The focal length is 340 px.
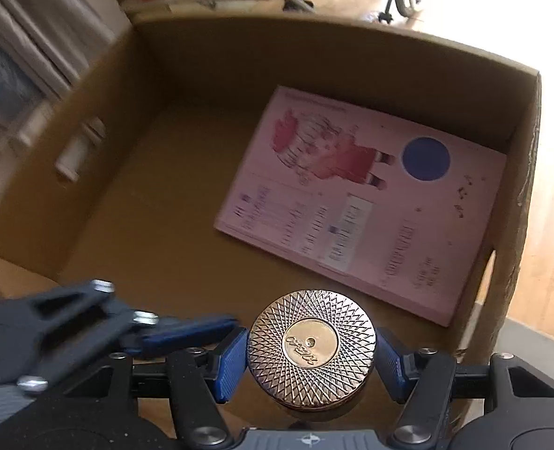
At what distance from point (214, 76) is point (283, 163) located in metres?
0.134

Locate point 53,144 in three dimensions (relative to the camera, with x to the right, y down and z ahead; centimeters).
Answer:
(-21.8, -8.1, 28.6)

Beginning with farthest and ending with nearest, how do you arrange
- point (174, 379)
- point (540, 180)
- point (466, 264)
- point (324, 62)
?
point (540, 180) > point (324, 62) > point (466, 264) > point (174, 379)

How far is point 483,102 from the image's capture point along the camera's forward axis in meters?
0.197

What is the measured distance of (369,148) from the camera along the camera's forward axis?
25.3 centimetres

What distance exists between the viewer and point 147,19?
0.959ft

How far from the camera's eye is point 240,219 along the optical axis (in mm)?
284

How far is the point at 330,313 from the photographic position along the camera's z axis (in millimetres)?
123

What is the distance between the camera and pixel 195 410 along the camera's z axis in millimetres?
64

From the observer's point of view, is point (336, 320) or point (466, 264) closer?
point (336, 320)

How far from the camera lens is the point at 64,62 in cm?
87.0

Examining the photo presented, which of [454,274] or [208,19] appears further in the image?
[208,19]

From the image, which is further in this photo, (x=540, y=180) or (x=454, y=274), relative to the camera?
(x=540, y=180)

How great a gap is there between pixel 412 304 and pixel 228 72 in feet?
0.857

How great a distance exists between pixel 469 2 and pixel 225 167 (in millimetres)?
1438

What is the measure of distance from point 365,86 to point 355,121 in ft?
0.097

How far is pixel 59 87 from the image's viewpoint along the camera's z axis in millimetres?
923

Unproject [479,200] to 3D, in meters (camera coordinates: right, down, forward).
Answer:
(0.138, -0.019, 0.214)

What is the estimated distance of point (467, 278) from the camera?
20.8cm

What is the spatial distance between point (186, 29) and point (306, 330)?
292 mm

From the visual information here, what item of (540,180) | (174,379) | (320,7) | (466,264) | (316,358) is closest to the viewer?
(174,379)

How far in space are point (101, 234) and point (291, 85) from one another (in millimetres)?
240

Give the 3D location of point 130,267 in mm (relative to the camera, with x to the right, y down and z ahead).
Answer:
(-139, 38, 312)
